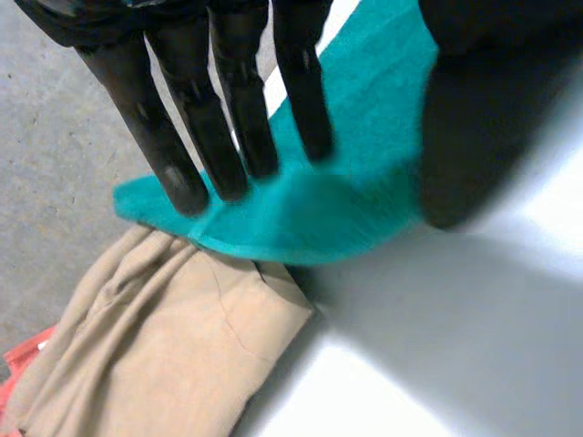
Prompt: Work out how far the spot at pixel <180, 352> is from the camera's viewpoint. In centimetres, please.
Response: 22.9 centimetres

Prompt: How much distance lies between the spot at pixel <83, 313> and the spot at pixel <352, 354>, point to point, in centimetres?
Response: 28.2 centimetres

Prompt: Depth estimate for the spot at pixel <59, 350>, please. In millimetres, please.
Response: 333 millimetres

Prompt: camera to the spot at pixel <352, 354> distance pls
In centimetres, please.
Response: 17.7 centimetres

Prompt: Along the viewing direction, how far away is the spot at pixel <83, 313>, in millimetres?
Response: 339 millimetres

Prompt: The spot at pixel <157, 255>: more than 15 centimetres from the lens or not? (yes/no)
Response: yes

